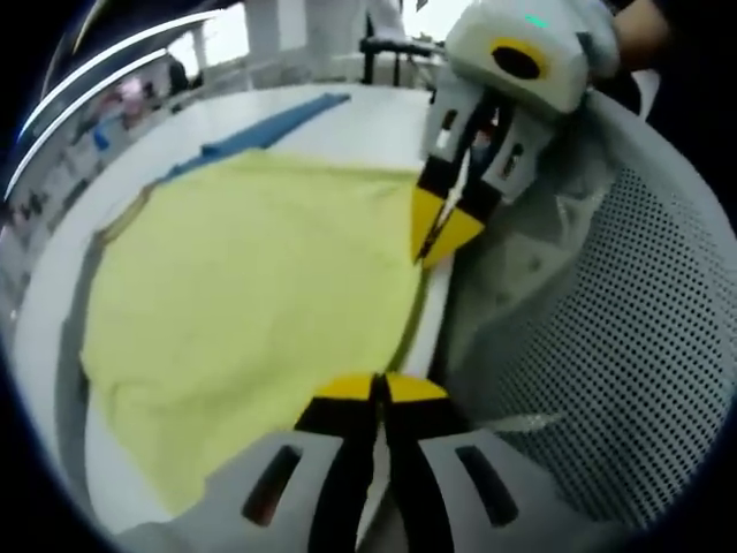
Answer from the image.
Q: From this vantage point, how far off is the blue template strip near (259, 134)? A rough figure will do. Reply in plain English.
A: 31cm or so.
Q: What depth would a depth sensor at the camera report for the white table near (357, 127)? A rough figure will do. Reply in plain English.
A: Maybe 32cm.
Q: camera to the yellow garment near (255, 277) distance pls
A rough figure will do. Reply in plain English.
A: Its depth is about 16cm.
Q: What depth does the camera see the surface at (411, 386) at? A rough figure will do. Reply in plain English.
A: Roughly 9cm from the viewpoint.
